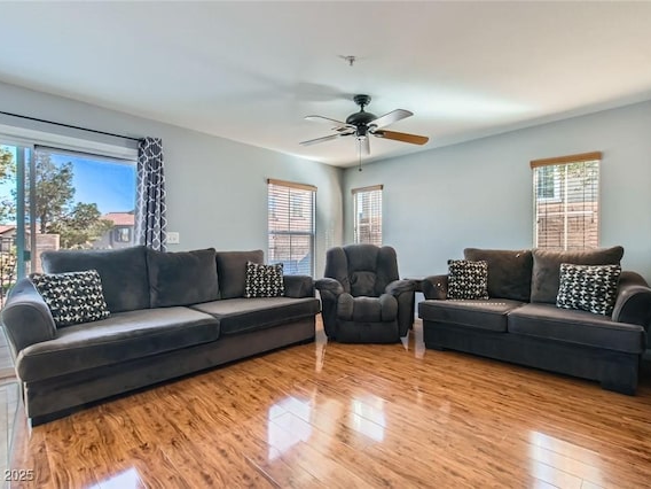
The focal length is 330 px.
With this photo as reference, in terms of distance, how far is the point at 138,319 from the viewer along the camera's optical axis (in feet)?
8.90

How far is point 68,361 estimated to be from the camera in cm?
215

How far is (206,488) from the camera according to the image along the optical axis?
1536mm

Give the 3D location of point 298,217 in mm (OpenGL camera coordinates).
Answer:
(-426, 434, -5399)

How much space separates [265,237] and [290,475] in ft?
11.8

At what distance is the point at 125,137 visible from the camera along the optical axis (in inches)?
141

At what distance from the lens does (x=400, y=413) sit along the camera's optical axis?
2.16m

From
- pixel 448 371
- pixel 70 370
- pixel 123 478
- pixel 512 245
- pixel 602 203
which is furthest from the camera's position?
pixel 512 245

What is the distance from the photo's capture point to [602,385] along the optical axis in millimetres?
2486

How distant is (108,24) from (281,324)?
2684 mm

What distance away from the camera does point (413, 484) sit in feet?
4.99

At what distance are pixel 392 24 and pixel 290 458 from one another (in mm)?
2548

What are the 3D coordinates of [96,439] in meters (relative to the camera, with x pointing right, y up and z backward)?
(-1.29, -1.10, -1.94)

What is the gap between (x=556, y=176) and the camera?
369 centimetres

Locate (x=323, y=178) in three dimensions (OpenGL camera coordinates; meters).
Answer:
(-0.02, 1.12, -5.70)

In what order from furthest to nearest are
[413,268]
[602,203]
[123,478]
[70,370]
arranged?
[413,268]
[602,203]
[70,370]
[123,478]

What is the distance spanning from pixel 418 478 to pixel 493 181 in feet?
11.9

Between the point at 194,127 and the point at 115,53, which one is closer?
the point at 115,53

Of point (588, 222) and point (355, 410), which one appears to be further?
point (588, 222)

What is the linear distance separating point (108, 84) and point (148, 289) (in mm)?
1831

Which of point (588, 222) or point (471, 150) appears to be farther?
point (471, 150)

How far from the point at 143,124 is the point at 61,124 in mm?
743

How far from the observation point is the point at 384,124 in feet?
9.39
